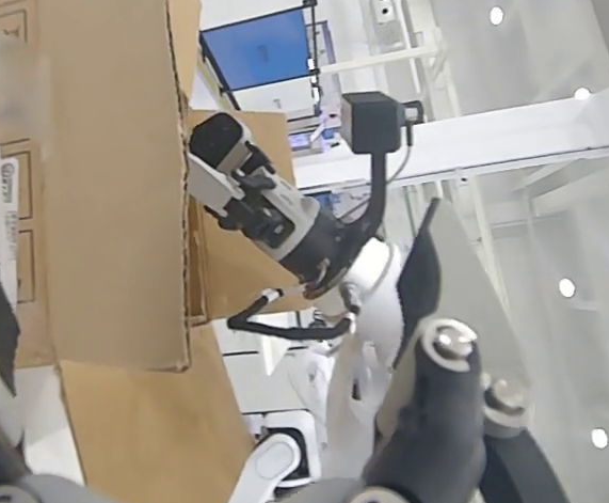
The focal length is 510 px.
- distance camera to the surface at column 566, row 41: 535.0 centimeters.
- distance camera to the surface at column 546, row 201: 667.7 centimeters.
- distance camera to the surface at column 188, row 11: 48.9 centimeters.
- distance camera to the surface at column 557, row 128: 522.9 centimeters.
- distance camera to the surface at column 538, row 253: 686.6 centimeters.
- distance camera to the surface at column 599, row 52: 504.4 centimeters.
